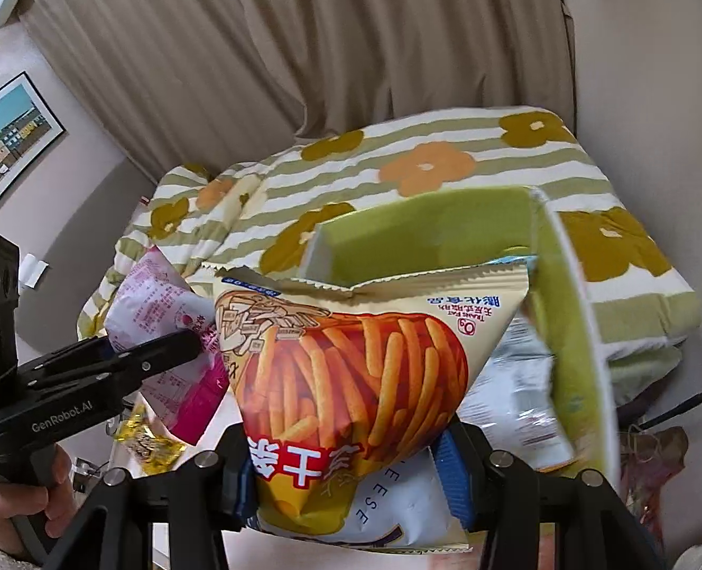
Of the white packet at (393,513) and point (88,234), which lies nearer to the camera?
The closer one is the white packet at (393,513).
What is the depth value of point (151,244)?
Somewhere near 111.3 cm.
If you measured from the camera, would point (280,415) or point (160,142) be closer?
The nearer one is point (280,415).
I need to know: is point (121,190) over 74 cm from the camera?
Yes
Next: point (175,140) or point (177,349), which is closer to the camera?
Point (177,349) is the nearer one.
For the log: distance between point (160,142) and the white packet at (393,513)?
Best guess: 184.2 cm.
